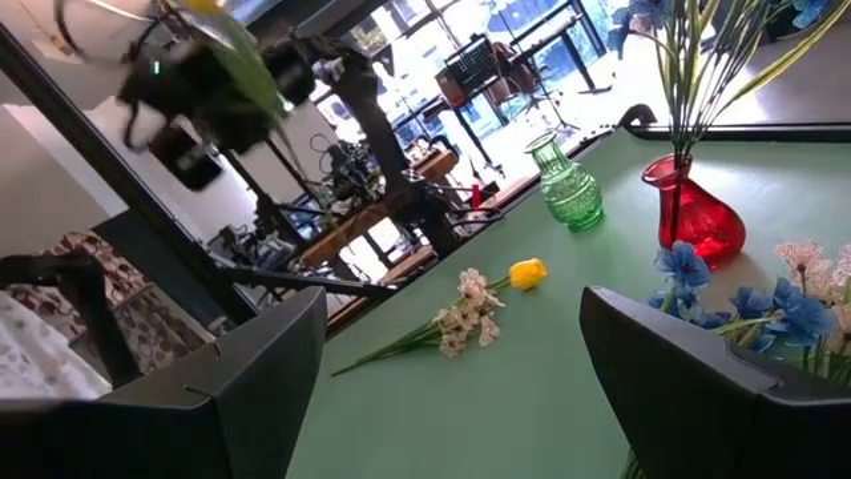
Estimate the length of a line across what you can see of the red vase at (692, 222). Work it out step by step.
Real size ≈ 10.5 cm
Endpoints: (645, 171), (727, 260)
Size in pixels = √((727 - 645)² + (260 - 171)²) = 121 px
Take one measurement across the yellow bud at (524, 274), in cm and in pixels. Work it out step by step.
Real size ≈ 4.6 cm
Endpoints: (509, 280), (544, 268)
Size in pixels = √((544 - 509)² + (280 - 268)²) = 37 px
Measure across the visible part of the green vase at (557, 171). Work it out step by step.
Real size ≈ 13.7 cm
Endpoints: (538, 139), (591, 227)
Size in pixels = √((591 - 538)² + (227 - 139)²) = 103 px
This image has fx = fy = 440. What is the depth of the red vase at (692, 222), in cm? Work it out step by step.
Distance from the camera = focal length · real size / size in pixels = 440 · 10.5 / 121 = 38.2 cm
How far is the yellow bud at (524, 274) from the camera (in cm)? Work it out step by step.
Distance from the camera = focal length · real size / size in pixels = 440 · 4.6 / 37 = 54.7 cm
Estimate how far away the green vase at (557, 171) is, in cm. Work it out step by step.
Distance from the camera = focal length · real size / size in pixels = 440 · 13.7 / 103 = 58.5 cm
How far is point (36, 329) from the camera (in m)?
2.61
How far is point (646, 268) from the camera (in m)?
0.45
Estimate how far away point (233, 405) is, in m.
0.06
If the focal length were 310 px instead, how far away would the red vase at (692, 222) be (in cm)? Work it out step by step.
Distance from the camera = focal length · real size / size in pixels = 310 · 10.5 / 121 = 26.9 cm
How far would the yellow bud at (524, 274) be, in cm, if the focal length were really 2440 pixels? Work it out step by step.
Distance from the camera = focal length · real size / size in pixels = 2440 · 4.6 / 37 = 303.4 cm
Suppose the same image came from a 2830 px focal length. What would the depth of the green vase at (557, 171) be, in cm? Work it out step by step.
Distance from the camera = focal length · real size / size in pixels = 2830 · 13.7 / 103 = 376.4 cm
